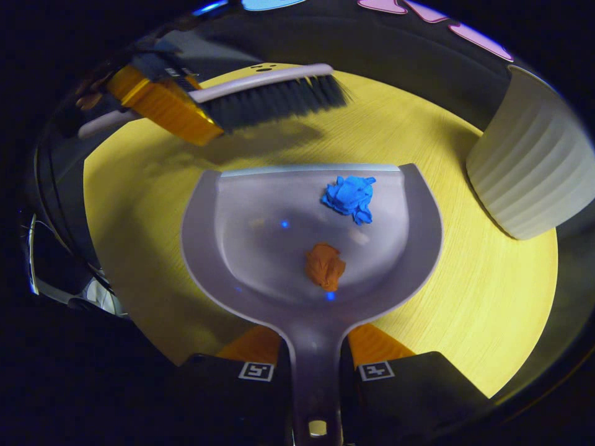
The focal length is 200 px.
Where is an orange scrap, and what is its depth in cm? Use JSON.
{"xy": [325, 266], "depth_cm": 14.3}
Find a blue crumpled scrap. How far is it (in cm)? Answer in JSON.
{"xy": [350, 197], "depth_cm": 15.9}
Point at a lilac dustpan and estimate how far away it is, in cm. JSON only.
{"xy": [263, 248], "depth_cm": 15.5}
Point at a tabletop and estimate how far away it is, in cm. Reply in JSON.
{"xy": [474, 298], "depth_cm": 13.3}
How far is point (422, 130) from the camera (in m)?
0.259
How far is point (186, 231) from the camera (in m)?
0.124
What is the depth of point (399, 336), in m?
0.125
